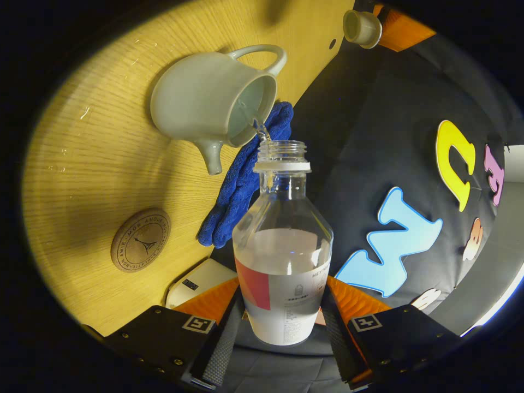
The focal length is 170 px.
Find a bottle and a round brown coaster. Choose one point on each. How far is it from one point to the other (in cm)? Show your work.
Bottle: pixel (281, 233), depth ≈ 8.2 cm
Round brown coaster: pixel (140, 239), depth ≈ 14.3 cm
Gap in the image plane ≈ 16.4 cm
Depth gap = 14.3 − 8.2 = 6.1 cm
Total distance = √(gap in the image plane² + depth gap²) = √(16.4² + 6.1²) = 17.5 cm
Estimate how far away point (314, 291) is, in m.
0.087
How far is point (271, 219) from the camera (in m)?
0.086
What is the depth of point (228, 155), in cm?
27.9
